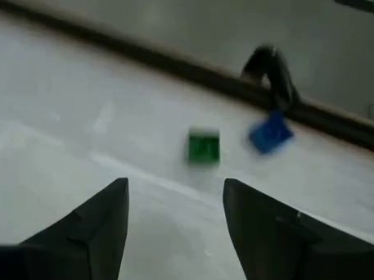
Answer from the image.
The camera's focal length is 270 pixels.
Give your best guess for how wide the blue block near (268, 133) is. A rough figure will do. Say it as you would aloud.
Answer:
Forty millimetres
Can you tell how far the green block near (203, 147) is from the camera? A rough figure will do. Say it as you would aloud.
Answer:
Two hundred seventy-seven millimetres
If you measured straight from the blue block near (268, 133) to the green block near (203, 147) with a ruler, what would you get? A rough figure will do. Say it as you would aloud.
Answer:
Sixty-eight millimetres
